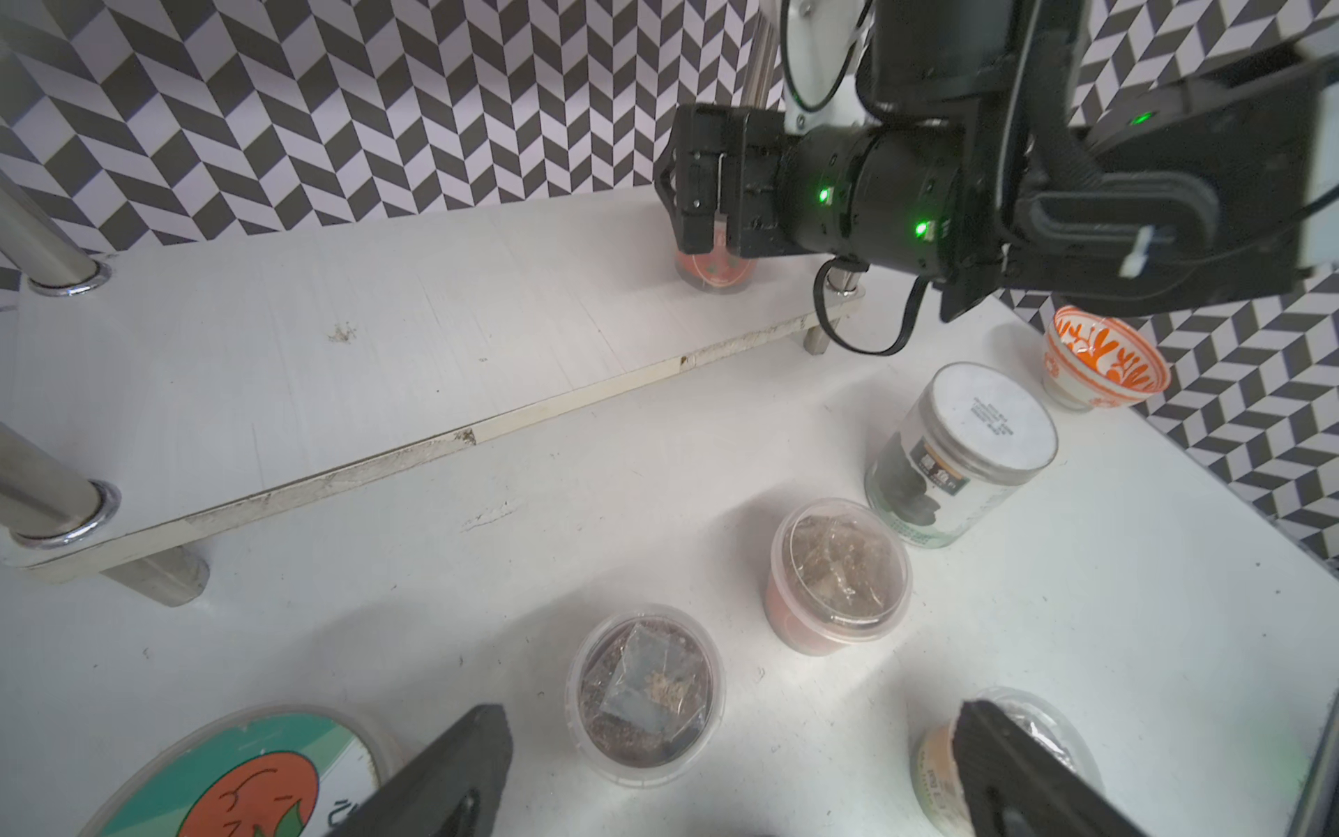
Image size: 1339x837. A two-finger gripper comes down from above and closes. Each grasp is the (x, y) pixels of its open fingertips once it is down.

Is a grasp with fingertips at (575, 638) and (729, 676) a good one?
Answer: Yes

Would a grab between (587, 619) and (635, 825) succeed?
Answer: Yes

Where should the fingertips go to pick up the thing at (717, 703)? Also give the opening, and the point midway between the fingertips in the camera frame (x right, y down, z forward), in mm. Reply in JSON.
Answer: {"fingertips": [[560, 659], [729, 741]], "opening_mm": 90, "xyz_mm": [-33, 115, 229]}

